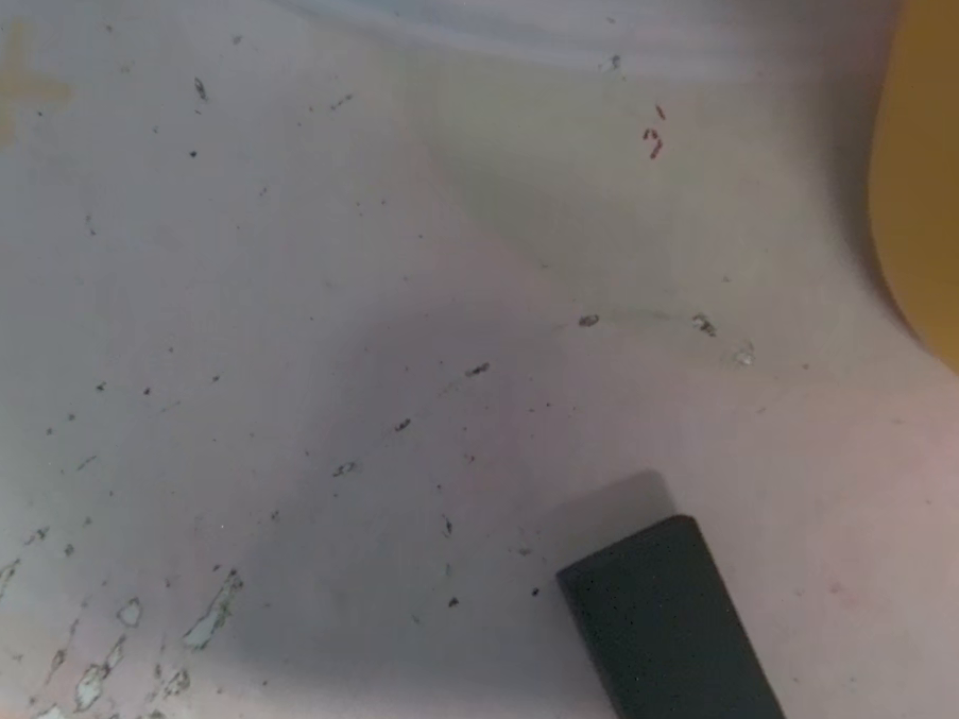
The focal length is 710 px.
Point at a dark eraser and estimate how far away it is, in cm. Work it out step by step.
Location: (664, 634)
Edges: (612, 700), (747, 638)
Apparent size = √((747 − 612)² + (700 − 638)²) = 149 px
Physical size ≈ 2.5 cm
Depth = focal length × physical size / apparent size = 710 × 2.5 / 149 = 11.9 cm
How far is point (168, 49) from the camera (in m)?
0.140
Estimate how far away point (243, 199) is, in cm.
13.9
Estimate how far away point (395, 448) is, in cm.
13.6
